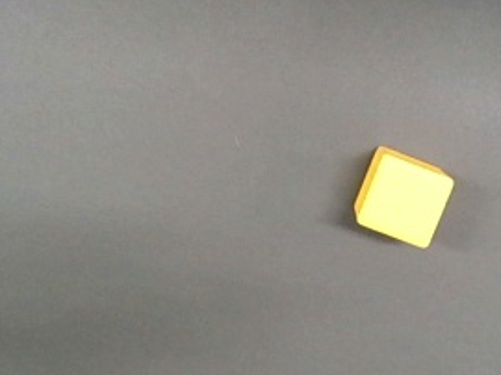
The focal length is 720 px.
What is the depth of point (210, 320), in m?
0.532
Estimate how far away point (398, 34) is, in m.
0.505
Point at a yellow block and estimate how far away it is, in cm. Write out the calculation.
Pixel: (405, 192)
Endpoints: (365, 182), (442, 213)
Apparent size = √((442 − 365)² + (213 − 182)²) = 83 px
True size ≈ 5.4 cm
Distance = focal length × true size ÷ apparent size = 720 × 5.4 ÷ 83 = 46.8 cm
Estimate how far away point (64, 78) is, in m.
0.510
